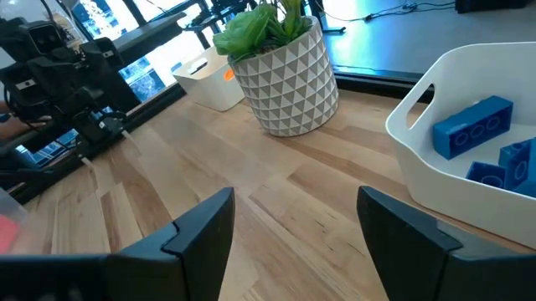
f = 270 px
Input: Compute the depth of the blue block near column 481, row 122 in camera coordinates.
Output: ~0.241 metres
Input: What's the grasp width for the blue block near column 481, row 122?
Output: ~0.036 metres
